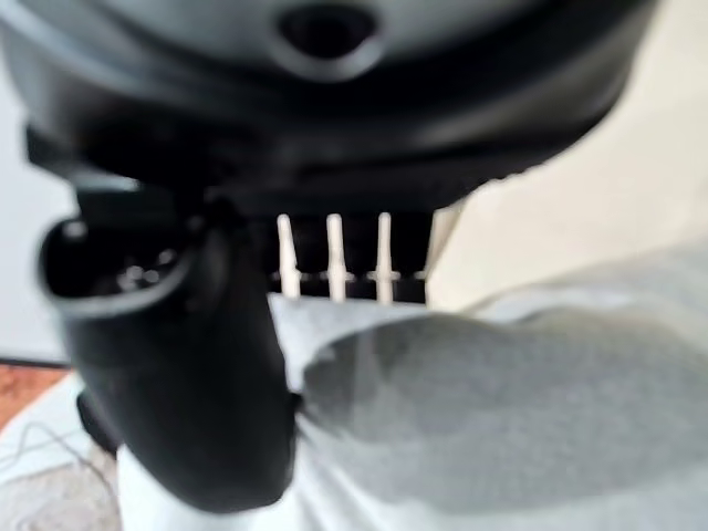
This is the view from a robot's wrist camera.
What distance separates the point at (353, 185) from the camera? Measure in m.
about 0.061 m
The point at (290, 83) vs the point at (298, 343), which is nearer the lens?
the point at (290, 83)
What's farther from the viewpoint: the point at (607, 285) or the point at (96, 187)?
the point at (607, 285)
